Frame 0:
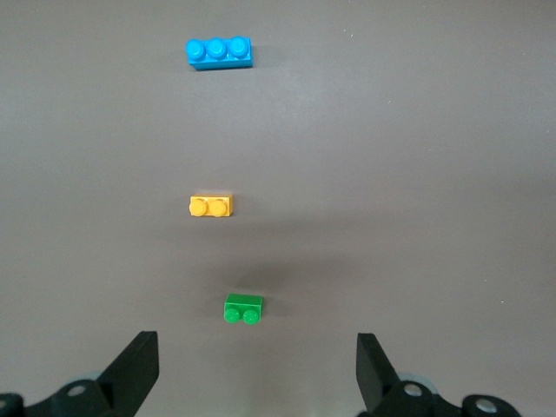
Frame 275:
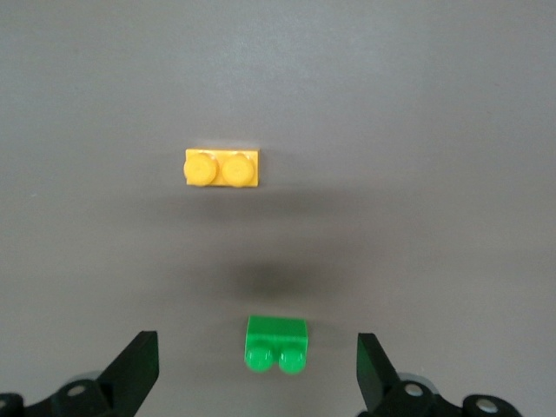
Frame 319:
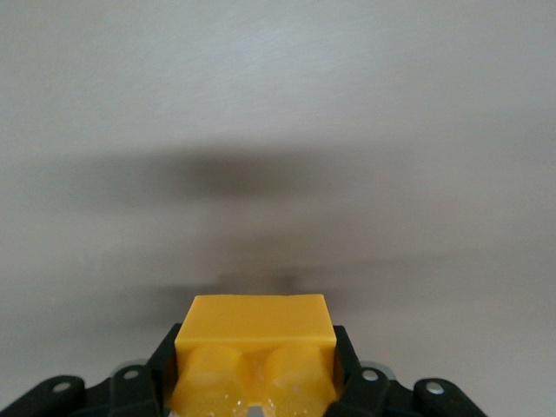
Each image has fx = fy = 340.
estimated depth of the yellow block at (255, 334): 13 centimeters
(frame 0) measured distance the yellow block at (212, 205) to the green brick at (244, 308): 18 centimeters
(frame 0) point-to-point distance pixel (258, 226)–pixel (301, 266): 11 centimeters
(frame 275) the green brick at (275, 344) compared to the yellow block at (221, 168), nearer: the yellow block
